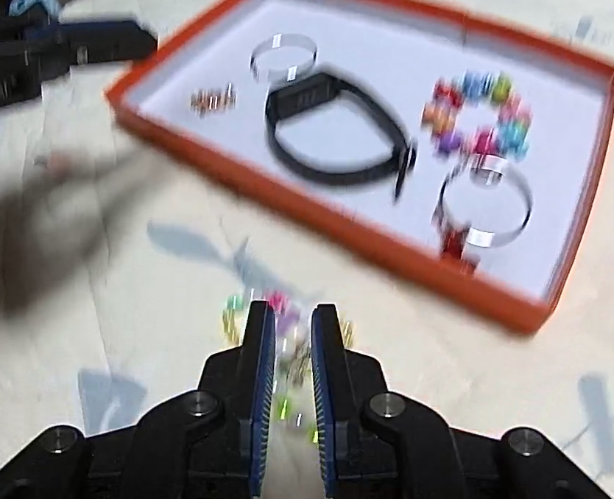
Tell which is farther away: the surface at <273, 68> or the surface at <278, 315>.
the surface at <273, 68>
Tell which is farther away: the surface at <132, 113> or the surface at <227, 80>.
the surface at <227, 80>
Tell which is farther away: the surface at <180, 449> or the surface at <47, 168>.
the surface at <47, 168>
